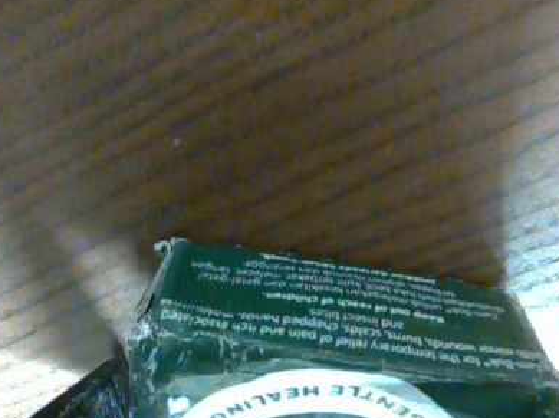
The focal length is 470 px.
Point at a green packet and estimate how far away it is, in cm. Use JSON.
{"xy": [328, 371], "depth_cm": 6.5}
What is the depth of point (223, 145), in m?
0.075
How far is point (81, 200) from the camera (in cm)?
7.9
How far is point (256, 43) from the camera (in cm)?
6.8
